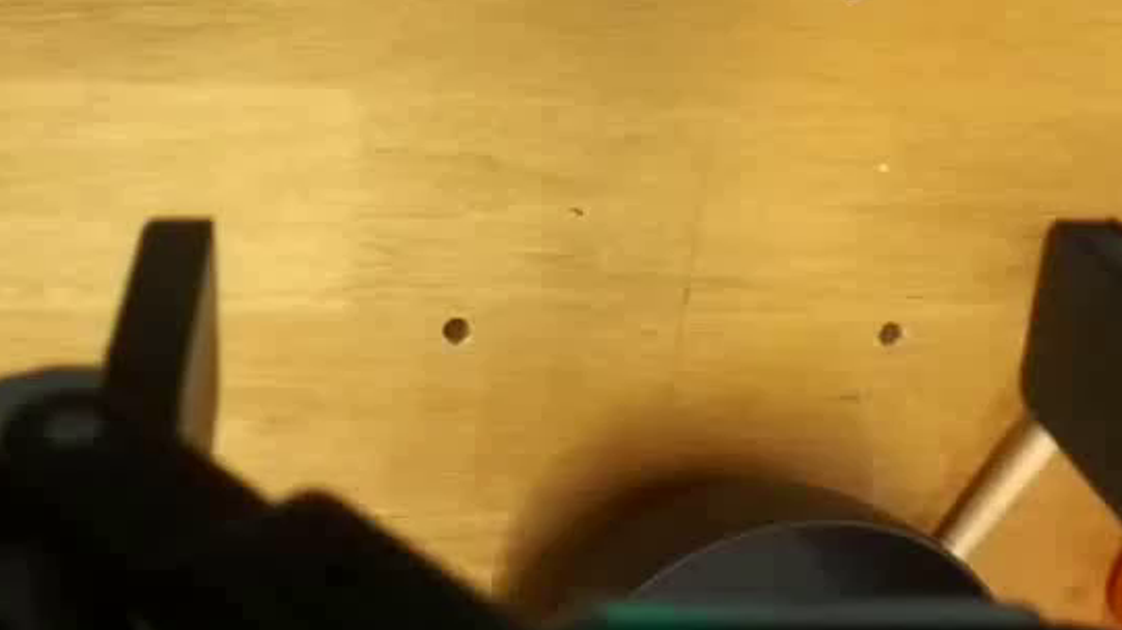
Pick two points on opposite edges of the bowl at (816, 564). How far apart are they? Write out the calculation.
Physical size ≈ 10.0 cm
Edge pixels: (657, 570), (958, 559)
Apparent size = sqrt((958 - 657)^2 + (570 - 559)^2) = 301 px
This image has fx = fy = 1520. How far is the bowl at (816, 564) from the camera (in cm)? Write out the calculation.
Distance = focal length * physical size / apparent size = 1520 * 10.0 / 301 = 50.5 cm
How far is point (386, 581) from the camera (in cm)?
9.0
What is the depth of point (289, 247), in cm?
50.0
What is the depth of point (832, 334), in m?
0.540
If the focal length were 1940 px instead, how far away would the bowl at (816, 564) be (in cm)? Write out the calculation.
Distance = focal length * physical size / apparent size = 1940 * 10.0 / 301 = 64.5 cm
